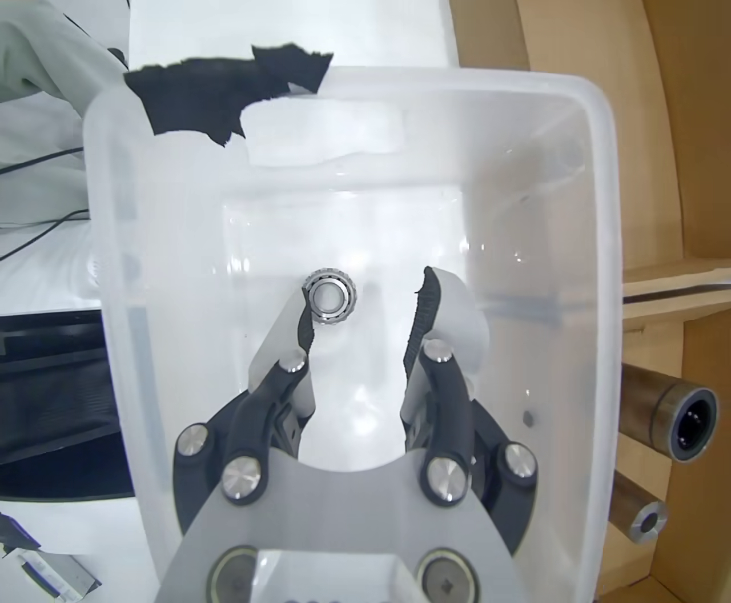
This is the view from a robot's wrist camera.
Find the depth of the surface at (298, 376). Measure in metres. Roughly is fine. The surface at (298, 376) sits about 0.08 metres away.
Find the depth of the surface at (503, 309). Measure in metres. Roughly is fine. The surface at (503, 309) sits about 0.17 metres away.
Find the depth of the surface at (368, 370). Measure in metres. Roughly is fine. The surface at (368, 370) sits about 0.19 metres away.
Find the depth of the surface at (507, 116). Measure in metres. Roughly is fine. The surface at (507, 116) sits about 0.11 metres away.
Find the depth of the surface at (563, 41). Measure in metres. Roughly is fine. The surface at (563, 41) sits about 0.19 metres away.
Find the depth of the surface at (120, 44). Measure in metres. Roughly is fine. The surface at (120, 44) sits about 0.67 metres away.
